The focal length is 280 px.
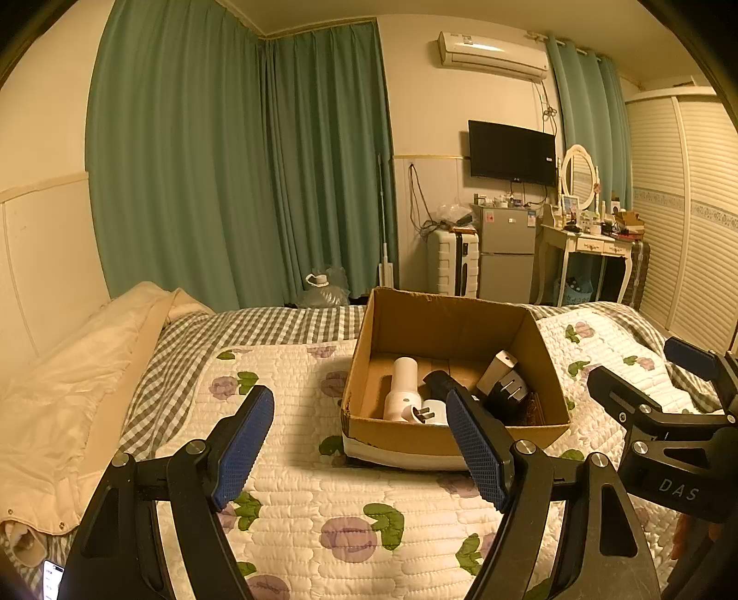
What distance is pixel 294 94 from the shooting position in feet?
5.548

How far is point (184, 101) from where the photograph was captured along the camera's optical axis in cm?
84.8

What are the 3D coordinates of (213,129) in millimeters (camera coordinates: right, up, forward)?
(-786, 1012, 1148)

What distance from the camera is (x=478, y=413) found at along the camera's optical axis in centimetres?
9.0

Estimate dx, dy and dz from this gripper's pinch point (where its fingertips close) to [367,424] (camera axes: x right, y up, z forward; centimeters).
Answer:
(0.8, -5.1, 8.4)

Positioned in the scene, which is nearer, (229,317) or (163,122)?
(229,317)

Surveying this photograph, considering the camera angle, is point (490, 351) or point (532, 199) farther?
point (532, 199)

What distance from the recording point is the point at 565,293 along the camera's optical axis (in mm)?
1613

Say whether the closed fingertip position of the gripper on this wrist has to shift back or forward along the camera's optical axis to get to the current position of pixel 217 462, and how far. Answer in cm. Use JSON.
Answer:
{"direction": "back", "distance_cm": 6.4}

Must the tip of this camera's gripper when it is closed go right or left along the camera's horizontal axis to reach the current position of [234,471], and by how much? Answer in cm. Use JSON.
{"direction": "left", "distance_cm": 3.8}

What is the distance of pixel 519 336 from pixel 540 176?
2022 millimetres

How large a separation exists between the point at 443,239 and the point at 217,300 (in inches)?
51.98

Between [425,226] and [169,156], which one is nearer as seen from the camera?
[169,156]

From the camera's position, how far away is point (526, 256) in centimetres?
162.2

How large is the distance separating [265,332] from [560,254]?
2.095 metres

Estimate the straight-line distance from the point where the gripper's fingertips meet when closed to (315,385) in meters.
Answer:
0.260

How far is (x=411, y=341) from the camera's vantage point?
0.396 m

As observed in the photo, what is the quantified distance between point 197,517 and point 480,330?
38.5cm

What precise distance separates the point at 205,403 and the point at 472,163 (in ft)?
6.836

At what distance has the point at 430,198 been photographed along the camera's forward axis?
190.8 cm

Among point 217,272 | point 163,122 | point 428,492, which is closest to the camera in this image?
point 428,492

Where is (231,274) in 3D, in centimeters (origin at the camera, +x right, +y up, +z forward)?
(-70.0, 22.6, 144.8)

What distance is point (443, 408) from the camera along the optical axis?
31.6 cm

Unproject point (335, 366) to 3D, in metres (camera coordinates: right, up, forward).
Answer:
(-0.032, -0.073, 0.403)

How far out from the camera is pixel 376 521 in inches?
7.69

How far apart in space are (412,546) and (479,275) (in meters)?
1.771

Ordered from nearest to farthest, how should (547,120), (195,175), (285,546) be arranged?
(285,546), (195,175), (547,120)
